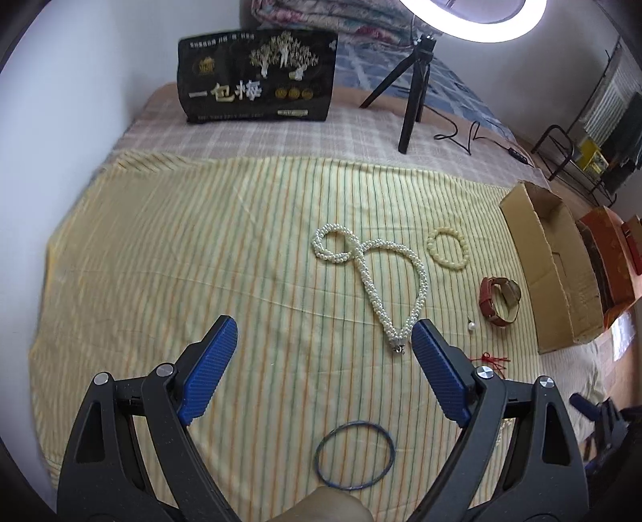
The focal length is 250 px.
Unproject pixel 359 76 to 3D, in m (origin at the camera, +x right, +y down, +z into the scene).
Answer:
(0.102, -0.476, 0.535)

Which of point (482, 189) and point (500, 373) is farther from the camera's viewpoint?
point (482, 189)

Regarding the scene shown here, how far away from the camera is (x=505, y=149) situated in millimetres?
459

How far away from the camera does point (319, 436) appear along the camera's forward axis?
0.161 m

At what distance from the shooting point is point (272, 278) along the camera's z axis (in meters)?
0.219

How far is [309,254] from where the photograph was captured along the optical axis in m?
0.236

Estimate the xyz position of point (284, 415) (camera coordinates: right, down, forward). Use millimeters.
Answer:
(-30, 130, 165)

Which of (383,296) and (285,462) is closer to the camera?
(285,462)

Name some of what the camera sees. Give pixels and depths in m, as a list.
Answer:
- black bag (257, 76): 0.282 m
- tripod (413, 88): 0.299 m

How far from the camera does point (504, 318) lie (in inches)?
9.03

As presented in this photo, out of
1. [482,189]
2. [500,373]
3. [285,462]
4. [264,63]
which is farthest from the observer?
[482,189]

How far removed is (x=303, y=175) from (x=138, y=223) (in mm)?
201

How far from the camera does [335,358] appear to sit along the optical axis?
19.4cm

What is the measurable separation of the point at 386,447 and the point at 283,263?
195mm

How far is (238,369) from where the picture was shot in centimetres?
17.7

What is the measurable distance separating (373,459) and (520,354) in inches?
8.45

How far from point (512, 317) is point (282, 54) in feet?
1.490

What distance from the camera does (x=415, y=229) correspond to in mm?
271
